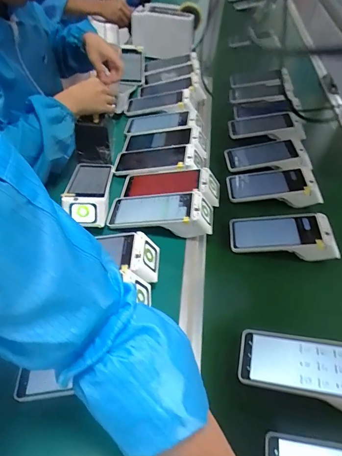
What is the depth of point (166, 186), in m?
0.683
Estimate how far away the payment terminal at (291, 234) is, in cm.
64.6
